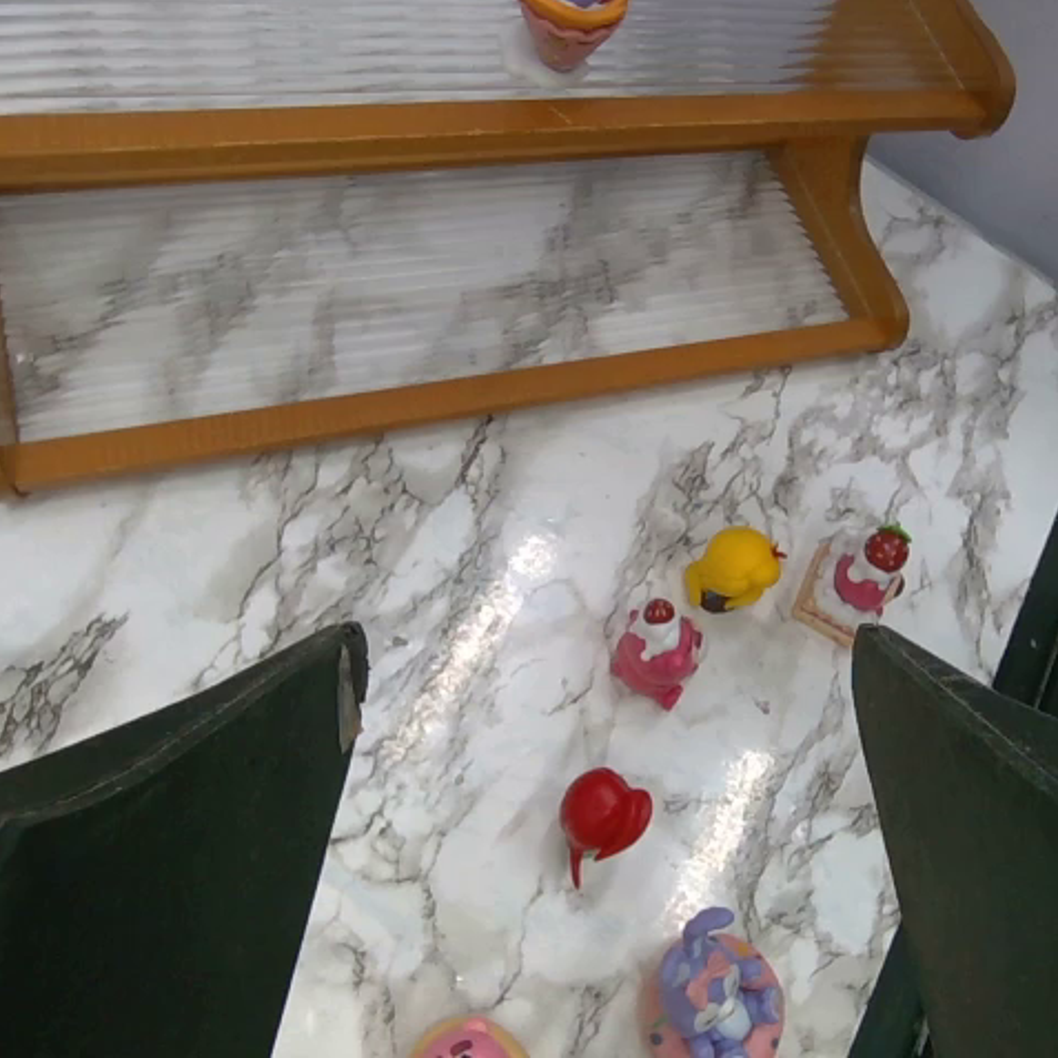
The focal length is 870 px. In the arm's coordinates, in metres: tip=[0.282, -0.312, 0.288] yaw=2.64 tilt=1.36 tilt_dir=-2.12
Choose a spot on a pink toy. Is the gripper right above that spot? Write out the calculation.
Pink toy: at (659, 648)
Going straight down, the gripper lands at: (472, 852)
Error right in the image ≈ 0.069 m
Error up in the image ≈ 0.081 m
Image right, in the arm's axes = (cos(yaw), sin(yaw)) = (cos(2.64), sin(2.64)) = (-0.877, 0.481)
Image up, in the arm's axes = (-sin(yaw), cos(yaw)) = (-0.481, -0.877)
Move = error right * image right + error up * image up = 0.069 * (-0.877, 0.481) + 0.081 * (-0.481, -0.877) = (-0.099, -0.038) m
New position = tip + move = (0.282, -0.312) + (-0.099, -0.038) = (0.183, -0.350) m
Length of the move = sqrt((-0.099)^2 + (-0.038)^2) = 0.106 m
Lined up (within 0.02 m)? 0.106 >= 0.02, so no
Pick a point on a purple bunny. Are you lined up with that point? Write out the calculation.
Purple bunny: at (717, 1025)
Going straight down, the gripper lands at: (472, 852)
Error right in the image ≈ 0.101 m
Error up in the image ≈ -0.066 m
Image right, in the arm's axes = (cos(yaw), sin(yaw)) = (cos(2.64), sin(2.64)) = (-0.877, 0.481)
Image up, in the arm's axes = (-sin(yaw), cos(yaw)) = (-0.481, -0.877)
Move = error right * image right + error up * image up = 0.101 * (-0.877, 0.481) + (-0.066) * (-0.481, -0.877) = (-0.057, 0.106) m
New position = tip + move = (0.282, -0.312) + (-0.057, 0.106) = (0.225, -0.206) m
Length of the move = sqrt((-0.057)^2 + 0.106^2) = 0.120 m
Lined up (within 0.02 m)? 0.120 >= 0.02, so no
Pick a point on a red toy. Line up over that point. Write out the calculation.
Red toy: at (604, 815)
Going straight down, the gripper lands at: (472, 852)
Error right in the image ≈ 0.048 m
Error up in the image ≈ 0.010 m
Image right, in the arm's axes = (cos(yaw), sin(yaw)) = (cos(2.64), sin(2.64)) = (-0.877, 0.481)
Image up, in the arm's axes = (-sin(yaw), cos(yaw)) = (-0.481, -0.877)
Move = error right * image right + error up * image up = 0.048 * (-0.877, 0.481) + 0.010 * (-0.481, -0.877) = (-0.047, 0.014) m
New position = tip + move = (0.282, -0.312) + (-0.047, 0.014) = (0.235, -0.298) m
Length of the move = sqrt((-0.047)^2 + 0.014^2) = 0.049 m
Already lined up (within 0.02 m)? 0.049 >= 0.02, so no
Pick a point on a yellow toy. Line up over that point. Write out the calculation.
Yellow toy: at (737, 568)
Going straight down, the gripper lands at: (472, 852)
Error right in the image ≈ 0.109 m
Error up in the image ≈ 0.126 m
Image right, in the arm's axes = (cos(yaw), sin(yaw)) = (cos(2.64), sin(2.64)) = (-0.877, 0.481)
Image up, in the arm's axes = (-sin(yaw), cos(yaw)) = (-0.481, -0.877)
Move = error right * image right + error up * image up = 0.109 * (-0.877, 0.481) + 0.126 * (-0.481, -0.877) = (-0.156, -0.058) m
New position = tip + move = (0.282, -0.312) + (-0.156, -0.058) = (0.126, -0.370) m
Length of the move = sqrt((-0.156)^2 + (-0.058)^2) = 0.166 m
Already lined up (within 0.02 m)? 0.166 >= 0.02, so no
